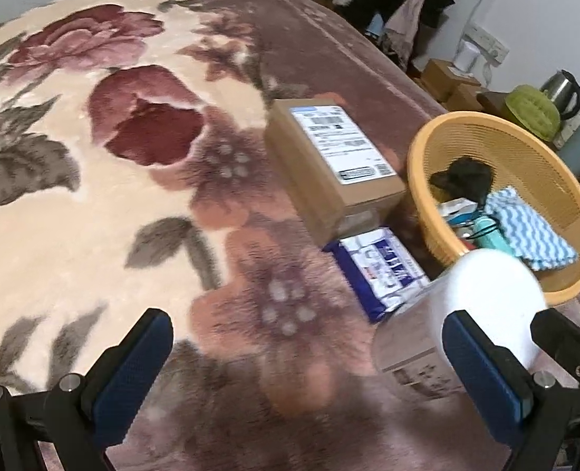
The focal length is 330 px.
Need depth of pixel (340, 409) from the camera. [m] 0.26 metres.
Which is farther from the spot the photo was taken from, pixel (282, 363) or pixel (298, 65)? Pixel (298, 65).
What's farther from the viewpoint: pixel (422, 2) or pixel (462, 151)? Pixel (422, 2).
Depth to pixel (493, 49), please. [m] 1.16 metres.
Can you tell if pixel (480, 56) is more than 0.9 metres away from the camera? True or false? True.
